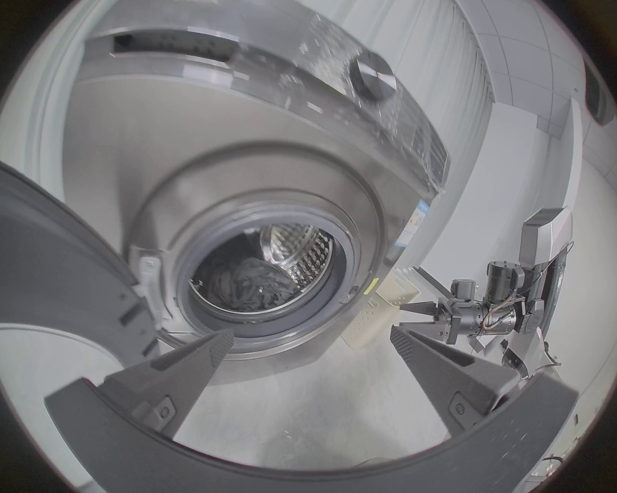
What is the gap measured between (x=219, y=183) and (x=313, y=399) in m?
0.73

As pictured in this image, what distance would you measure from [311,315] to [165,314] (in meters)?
0.30

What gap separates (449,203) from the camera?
62.79 inches

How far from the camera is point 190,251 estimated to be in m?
0.17

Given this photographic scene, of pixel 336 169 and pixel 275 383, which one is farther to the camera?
pixel 275 383

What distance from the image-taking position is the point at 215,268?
445 mm

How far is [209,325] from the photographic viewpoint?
0.27m

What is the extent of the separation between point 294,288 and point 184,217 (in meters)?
0.36

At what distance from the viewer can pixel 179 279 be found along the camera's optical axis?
7.03 inches

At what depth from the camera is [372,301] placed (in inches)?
25.71

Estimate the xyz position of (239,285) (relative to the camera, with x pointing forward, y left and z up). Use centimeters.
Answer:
(40.5, 17.5, -10.2)

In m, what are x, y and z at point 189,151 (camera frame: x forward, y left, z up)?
(0.113, 0.101, 0.081)

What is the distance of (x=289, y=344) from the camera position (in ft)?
1.29

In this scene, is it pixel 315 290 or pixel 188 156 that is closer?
pixel 188 156

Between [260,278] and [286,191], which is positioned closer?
[286,191]

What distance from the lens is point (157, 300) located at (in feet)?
0.57

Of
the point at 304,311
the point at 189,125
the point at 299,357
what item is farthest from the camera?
the point at 299,357

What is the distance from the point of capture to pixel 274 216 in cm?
18.8

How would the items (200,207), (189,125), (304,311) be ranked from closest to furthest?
1. (189,125)
2. (200,207)
3. (304,311)

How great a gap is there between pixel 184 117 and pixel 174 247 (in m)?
0.14

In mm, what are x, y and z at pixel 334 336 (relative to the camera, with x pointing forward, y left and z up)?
(510, -89, -302)

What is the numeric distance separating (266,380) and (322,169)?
0.68 m

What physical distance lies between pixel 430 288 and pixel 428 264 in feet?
1.31
